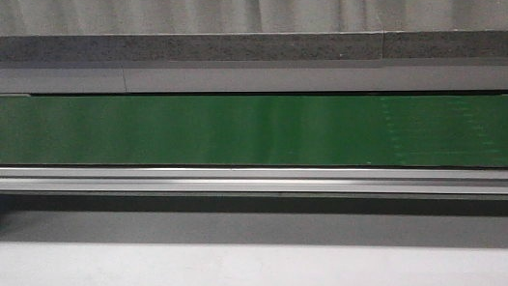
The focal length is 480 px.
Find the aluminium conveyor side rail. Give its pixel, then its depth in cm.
(243, 181), 36.7 cm
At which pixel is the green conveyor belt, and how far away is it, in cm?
(493, 130), 40.4 cm
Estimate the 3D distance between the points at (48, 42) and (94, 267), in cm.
43.3
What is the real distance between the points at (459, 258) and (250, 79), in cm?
42.7
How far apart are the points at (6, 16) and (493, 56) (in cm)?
134.7
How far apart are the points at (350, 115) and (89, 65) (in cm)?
44.9
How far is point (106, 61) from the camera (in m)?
0.687
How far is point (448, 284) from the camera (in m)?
0.334
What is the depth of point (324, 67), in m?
0.684
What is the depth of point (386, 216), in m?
0.410
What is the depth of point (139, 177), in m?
0.370
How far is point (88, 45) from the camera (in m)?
0.664
